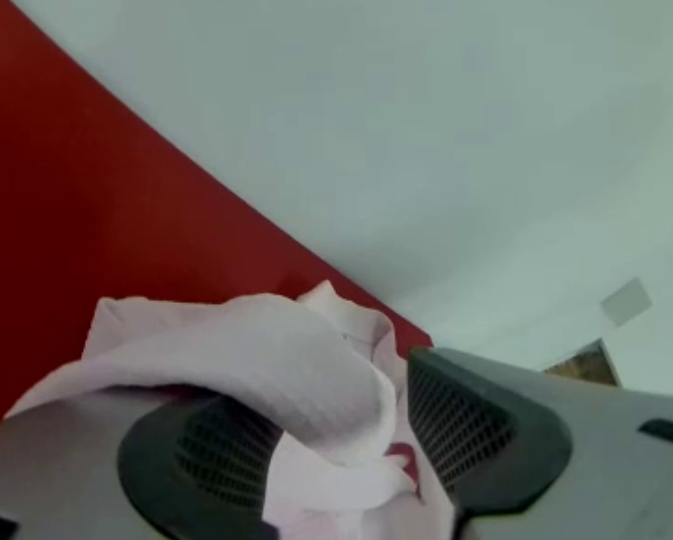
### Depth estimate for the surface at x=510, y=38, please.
The depth of the surface at x=510, y=38 is 0.135 m.

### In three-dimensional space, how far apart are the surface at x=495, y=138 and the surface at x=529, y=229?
The 3D distance between the surface at x=495, y=138 and the surface at x=529, y=229 comes to 0.209 m.

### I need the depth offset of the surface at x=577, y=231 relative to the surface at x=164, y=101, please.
From the camera, the surface at x=577, y=231 is more distant than the surface at x=164, y=101 by 0.245 m.

